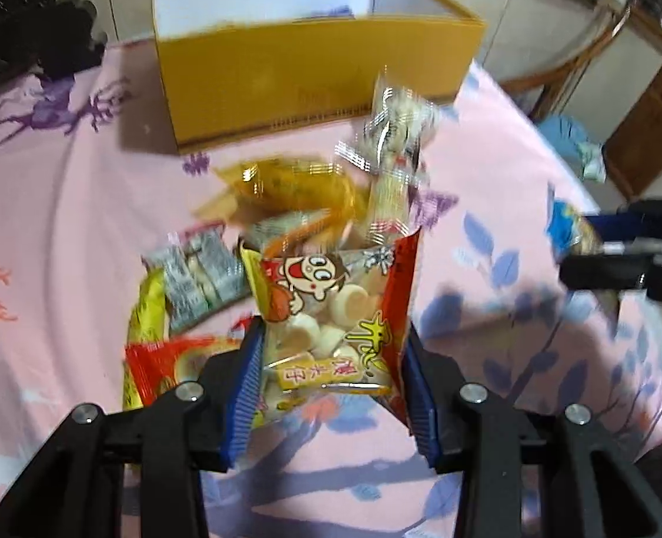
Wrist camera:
Seen from the camera, the open yellow box at (x=312, y=75) lies at a depth of 282 mm.
The distance from the red cartoon snack bag at (x=330, y=311) to the open yellow box at (x=312, y=75) is 249 mm.
Between the red cartoon snack bag at (x=330, y=311) and pixel (x=401, y=505), the one that comes first in depth is the red cartoon snack bag at (x=330, y=311).
In camera coordinates, pixel (x=410, y=189) has a depth of 318 mm.
From the viewpoint of this photo, pixel (x=238, y=524) is 177 mm away.
Seen from the camera, pixel (x=207, y=38) lies at a depth of 212 mm.
Relative to the camera, pixel (x=306, y=413) sits at a depth of 219 mm.
